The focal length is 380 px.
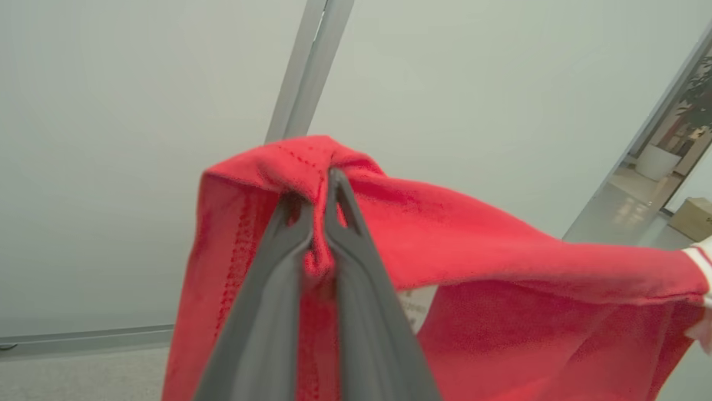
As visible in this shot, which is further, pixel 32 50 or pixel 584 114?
pixel 584 114

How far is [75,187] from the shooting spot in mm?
503

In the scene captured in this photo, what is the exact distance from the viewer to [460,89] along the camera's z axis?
2.318 feet

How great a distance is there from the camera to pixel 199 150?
560 millimetres

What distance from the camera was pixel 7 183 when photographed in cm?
45.5

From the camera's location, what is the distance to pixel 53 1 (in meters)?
0.345

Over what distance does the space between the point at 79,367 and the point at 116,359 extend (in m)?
0.035

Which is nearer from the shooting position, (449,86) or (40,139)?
(40,139)

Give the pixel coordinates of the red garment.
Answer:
(505, 279)

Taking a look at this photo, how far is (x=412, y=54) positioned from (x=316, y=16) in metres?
0.188

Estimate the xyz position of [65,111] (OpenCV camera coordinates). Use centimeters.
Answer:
(-38.5, -11.6, 43.6)

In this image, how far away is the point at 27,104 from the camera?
409 millimetres

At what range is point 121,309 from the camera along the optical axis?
2.182 feet

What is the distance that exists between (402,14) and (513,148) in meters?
0.460

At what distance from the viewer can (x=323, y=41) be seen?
20.30 inches

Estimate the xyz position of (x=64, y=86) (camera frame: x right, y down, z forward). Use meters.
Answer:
(-0.369, -0.143, 0.413)

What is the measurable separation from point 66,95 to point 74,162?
0.106 meters

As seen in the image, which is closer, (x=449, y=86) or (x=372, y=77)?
(x=372, y=77)
